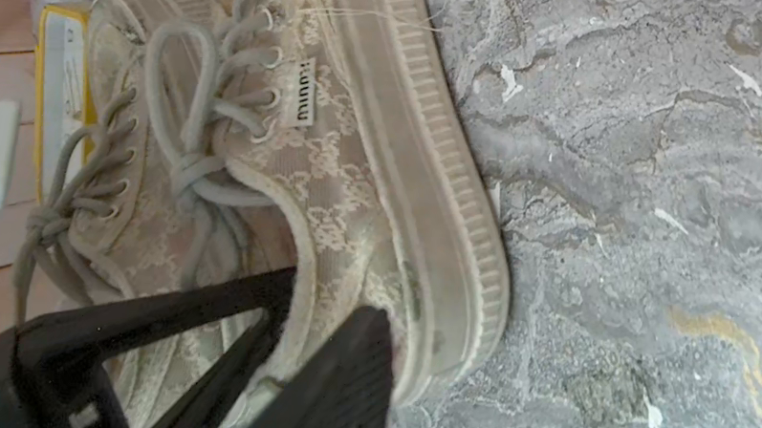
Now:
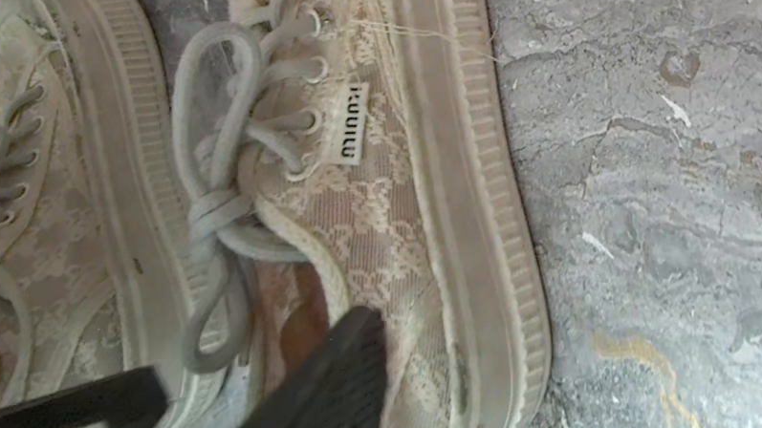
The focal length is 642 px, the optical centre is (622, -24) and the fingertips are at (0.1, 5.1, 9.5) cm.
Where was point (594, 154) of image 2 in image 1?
[662, 129]
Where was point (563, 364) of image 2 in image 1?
[642, 341]
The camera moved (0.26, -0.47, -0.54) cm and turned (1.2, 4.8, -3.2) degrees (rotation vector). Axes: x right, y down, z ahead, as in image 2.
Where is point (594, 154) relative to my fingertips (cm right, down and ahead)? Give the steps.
Same point in image 1: (662, 129)
Lens distortion: small, but non-square pixels can throw off triangulation
Depth by eye ≈ 23.1 cm
Right of the camera ≈ -1.0 cm
Down from the camera ≈ 6.0 cm
From the fingertips = (right, down, depth) - fingertips = (-1.0, 6.0, 23.1) - (0.1, 5.1, 9.5) = (-1.1, 0.9, 13.6) cm
Between the fingers? no
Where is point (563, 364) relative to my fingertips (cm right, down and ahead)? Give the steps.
Same point in image 1: (642, 341)
Lens distortion: small
Without the rotation = (642, 341) rotated by (-1.2, -4.8, 3.2) degrees = (567, 359)
Shift in y = 359 - 364 = -5 px, too small to triangulate
Depth by eye ≈ 23.3 cm
Right of the camera ≈ -2.1 cm
Down from the camera ≈ 13.1 cm
From the fingertips = (right, down, depth) - fingertips = (-2.1, 13.1, 23.3) - (0.1, 5.1, 9.5) = (-2.2, 8.0, 13.8) cm
Between the fingers? no
